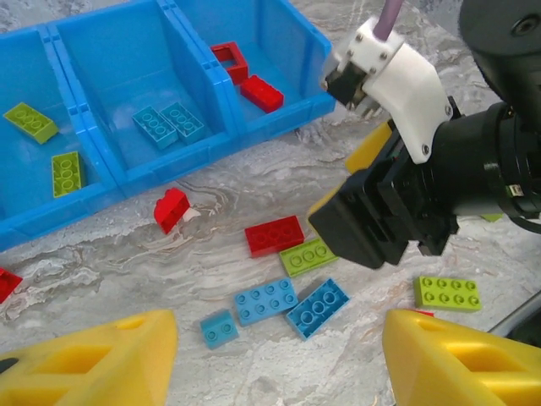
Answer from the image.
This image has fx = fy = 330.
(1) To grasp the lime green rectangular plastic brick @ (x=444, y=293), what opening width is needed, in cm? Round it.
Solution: 3 cm.
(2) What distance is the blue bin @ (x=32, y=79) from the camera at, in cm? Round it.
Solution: 45 cm.
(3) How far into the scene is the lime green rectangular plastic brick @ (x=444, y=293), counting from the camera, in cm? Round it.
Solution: 36 cm.
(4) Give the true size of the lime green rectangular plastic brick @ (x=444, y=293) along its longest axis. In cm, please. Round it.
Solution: 7 cm.
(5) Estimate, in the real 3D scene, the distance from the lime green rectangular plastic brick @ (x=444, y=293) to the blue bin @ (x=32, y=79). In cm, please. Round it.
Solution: 59 cm.
